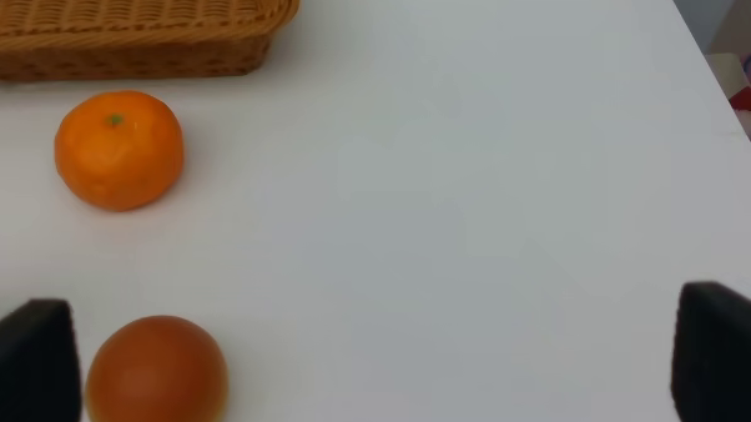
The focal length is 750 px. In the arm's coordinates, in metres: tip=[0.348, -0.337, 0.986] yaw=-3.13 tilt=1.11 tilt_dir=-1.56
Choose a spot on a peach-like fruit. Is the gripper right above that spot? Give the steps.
Peach-like fruit: pixel (155, 376)
Where the gripper would land: below the picture
Offset right in the picture: about -0.090 m
Offset up in the picture: about 0.081 m
Picture right, in the arm's axes = (cos(yaw), sin(yaw)) = (cos(-3.13), sin(-3.13)) = (-1.000, -0.012)
Picture up, in the arm's axes = (-sin(yaw), cos(yaw)) = (0.012, -1.000)
Move = offset right * picture right + offset up * picture up = -0.090 * (-1.000, -0.012) + 0.081 * (0.012, -1.000) = (0.091, -0.080) m
New position = tip + move = (0.348, -0.337) + (0.091, -0.080) = (0.439, -0.417) m
Length of the move = sqrt(0.091^2 + (-0.080)^2) = 0.121 m
Lined up (within 0.02 m)? 0.121 >= 0.02, so no
